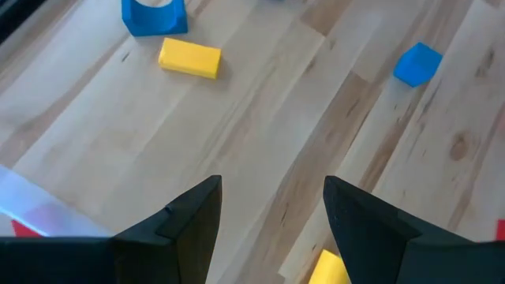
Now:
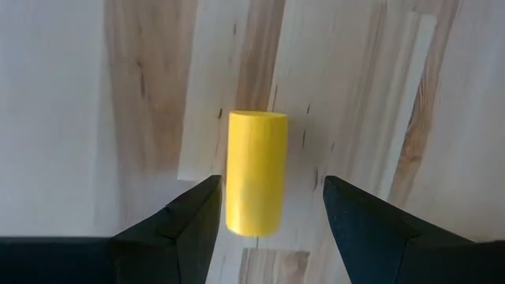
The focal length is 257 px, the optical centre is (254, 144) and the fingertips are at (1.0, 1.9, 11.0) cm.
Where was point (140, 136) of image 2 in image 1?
[271, 239]
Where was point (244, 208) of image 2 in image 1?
out of view
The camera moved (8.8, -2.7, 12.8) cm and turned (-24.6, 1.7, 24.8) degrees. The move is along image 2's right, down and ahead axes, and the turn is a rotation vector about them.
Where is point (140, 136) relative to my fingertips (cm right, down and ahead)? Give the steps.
Same point in image 1: (271, 239)
Lens distortion: small
Without the rotation = (271, 239) rotated by (24.6, -1.7, -24.8) degrees = (276, 115)
Shift in x = 276 - 140 = 136 px
Pixels from centre = 276 - 254 = 22 px
Depth = (focal length * move right - pixels from centre * move ahead) / shift = (257 * 8.8 - 22 * 12.8) / 136 = (2261.6 - 281.6) / 136 = 1980 / 136 = 14.6 cm
Right of the camera = (x - centre x) * depth / focal length = (140 - 254) * 14.6 / 257 = -6.5 cm
Down from the camera = (y - centre y) * depth / focal length = (136 - 144) * 14.6 / 257 = -0.5 cm
Offset = (right, down, depth) - fingertips = (-6.5, -0.5, 14.6) - (1.0, 1.9, 11.0) = (-7.5, -2.4, 3.6) cm
Is that point where the fingertips would close? no
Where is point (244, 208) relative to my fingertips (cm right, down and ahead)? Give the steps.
Same point in image 1: out of view, so can't triangulate
Depth: about 12.6 cm
Right of the camera = (x - centre x) * depth / focal length = (244 - 254) * 12.6 / 257 = -0.5 cm
Down from the camera = (y - centre y) * depth / focal length = (208 - 144) * 12.6 / 257 = 3.1 cm
Offset = (right, down, depth) - fingertips = (-0.5, 3.1, 12.6) - (1.0, 1.9, 11.0) = (-1.5, 1.2, 1.6) cm
Is that point where the fingertips would close? maybe
